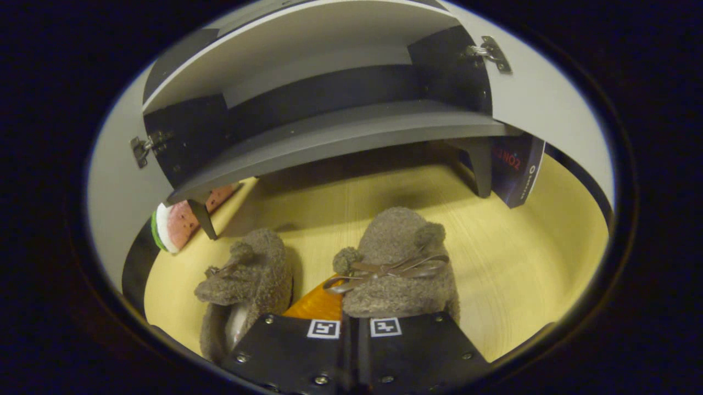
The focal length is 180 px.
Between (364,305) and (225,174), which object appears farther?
(225,174)

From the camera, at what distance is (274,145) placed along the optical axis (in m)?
0.195

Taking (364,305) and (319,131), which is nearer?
(364,305)

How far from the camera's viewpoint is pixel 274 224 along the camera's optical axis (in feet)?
0.849

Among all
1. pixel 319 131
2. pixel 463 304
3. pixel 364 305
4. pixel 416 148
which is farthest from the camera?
pixel 416 148

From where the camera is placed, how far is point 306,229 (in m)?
0.238

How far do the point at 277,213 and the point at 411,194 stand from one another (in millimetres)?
220

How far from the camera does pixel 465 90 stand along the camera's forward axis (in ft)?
0.546

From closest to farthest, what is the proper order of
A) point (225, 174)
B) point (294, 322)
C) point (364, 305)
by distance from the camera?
point (294, 322) → point (364, 305) → point (225, 174)

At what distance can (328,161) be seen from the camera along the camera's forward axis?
1.306 feet

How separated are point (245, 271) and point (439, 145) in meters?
0.456

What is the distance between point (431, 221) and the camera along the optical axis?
0.209 m

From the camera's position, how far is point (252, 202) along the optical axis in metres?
0.328

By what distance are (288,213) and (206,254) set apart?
18.8 centimetres

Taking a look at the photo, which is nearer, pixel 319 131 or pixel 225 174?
pixel 225 174

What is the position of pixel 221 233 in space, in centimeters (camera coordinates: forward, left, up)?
(26.3, 24.9, -6.9)

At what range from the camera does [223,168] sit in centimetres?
17.8

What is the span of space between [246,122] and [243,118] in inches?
0.70

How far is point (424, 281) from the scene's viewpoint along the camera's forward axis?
0.300ft

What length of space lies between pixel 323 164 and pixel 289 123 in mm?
142

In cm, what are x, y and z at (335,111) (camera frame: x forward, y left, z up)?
(33.8, 3.7, 22.4)

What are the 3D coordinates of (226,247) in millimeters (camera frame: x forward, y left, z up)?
(232, 212, -87)

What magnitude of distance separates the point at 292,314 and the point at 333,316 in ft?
0.083
